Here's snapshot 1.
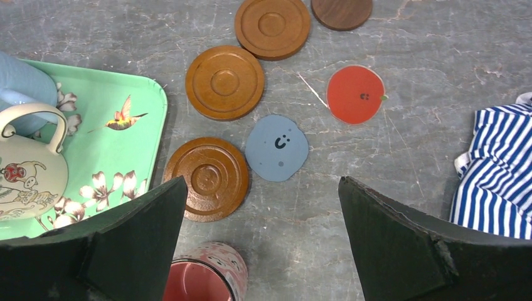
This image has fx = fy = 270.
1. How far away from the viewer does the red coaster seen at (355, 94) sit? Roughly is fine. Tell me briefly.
Somewhere near 376 millimetres.
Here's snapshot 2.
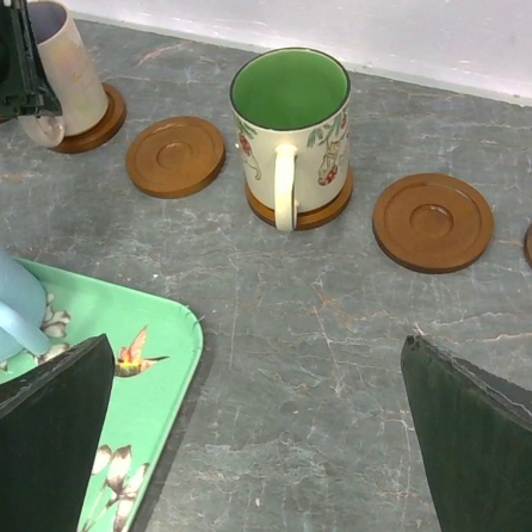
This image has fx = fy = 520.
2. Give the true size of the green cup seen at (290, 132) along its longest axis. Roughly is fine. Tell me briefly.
162 millimetres or so.
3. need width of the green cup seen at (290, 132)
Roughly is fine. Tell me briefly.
Maybe 96 millimetres.
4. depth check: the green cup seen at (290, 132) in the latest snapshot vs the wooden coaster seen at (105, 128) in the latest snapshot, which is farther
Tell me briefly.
the wooden coaster
